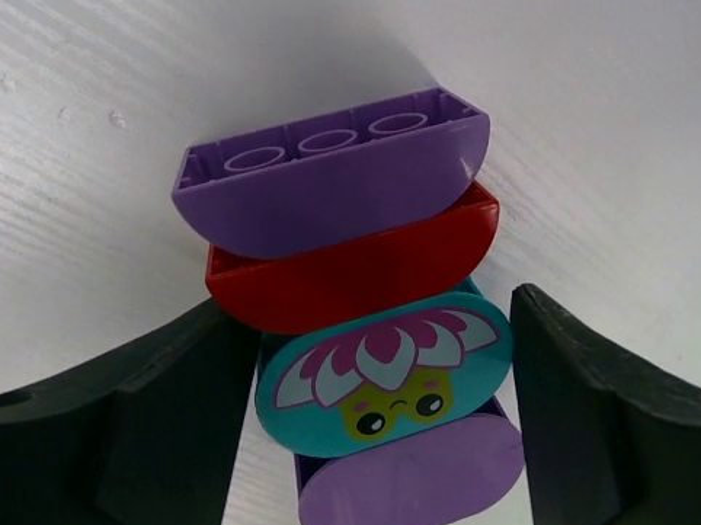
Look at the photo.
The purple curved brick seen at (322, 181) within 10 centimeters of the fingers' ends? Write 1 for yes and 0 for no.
1
